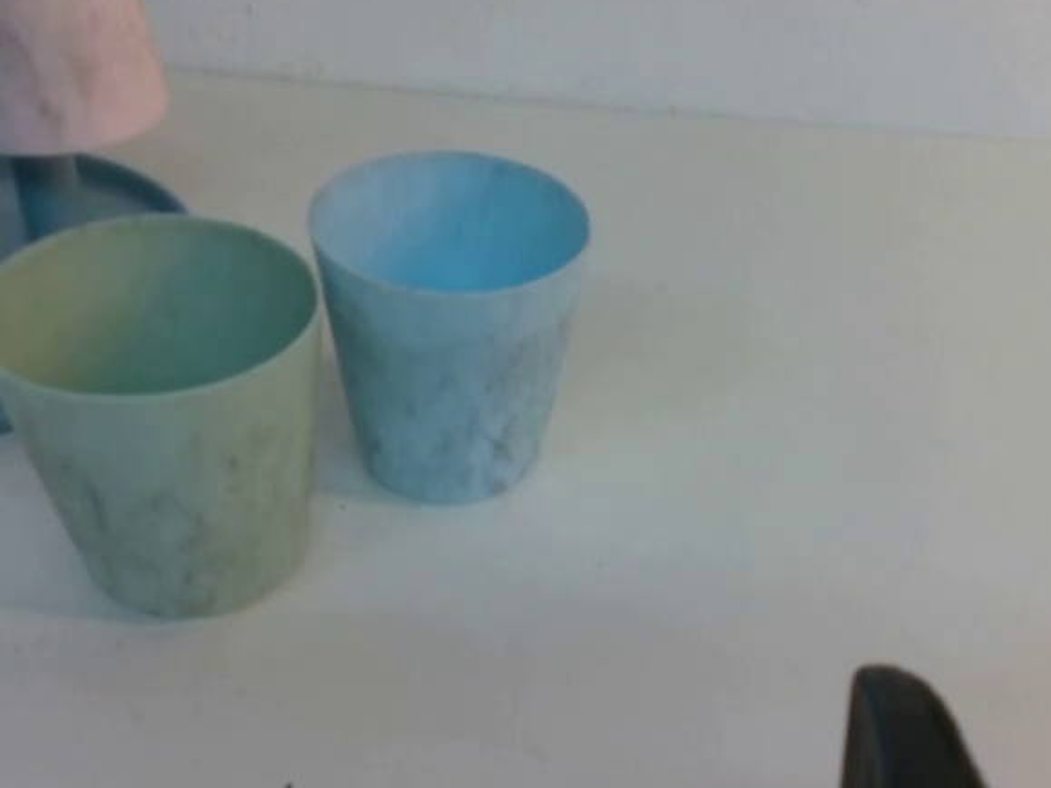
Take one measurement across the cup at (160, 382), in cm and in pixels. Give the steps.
Physical span ≈ 10.9 cm
Edges: (160, 215), (160, 616)
Span in the image = 616 - 215 = 401 px
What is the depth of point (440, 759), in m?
0.286
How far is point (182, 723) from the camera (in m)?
0.285
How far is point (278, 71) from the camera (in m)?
0.575
